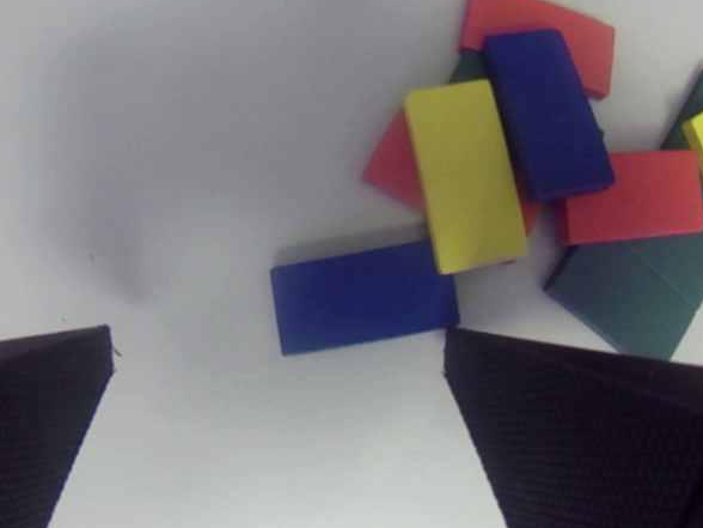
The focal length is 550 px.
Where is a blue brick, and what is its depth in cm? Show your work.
Position in the image: (365, 292)
Endpoints: (275, 313), (454, 280)
Apparent span = sqrt((454 - 275)^2 + (313 - 280)^2) = 182 px
True span ≈ 4.2 cm
Distance = focal length * true span / apparent span = 550 * 4.2 / 182 = 12.7 cm
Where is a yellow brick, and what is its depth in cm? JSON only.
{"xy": [464, 175], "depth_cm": 11.8}
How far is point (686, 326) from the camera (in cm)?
11.2
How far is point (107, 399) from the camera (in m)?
0.132
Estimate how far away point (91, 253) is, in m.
0.138
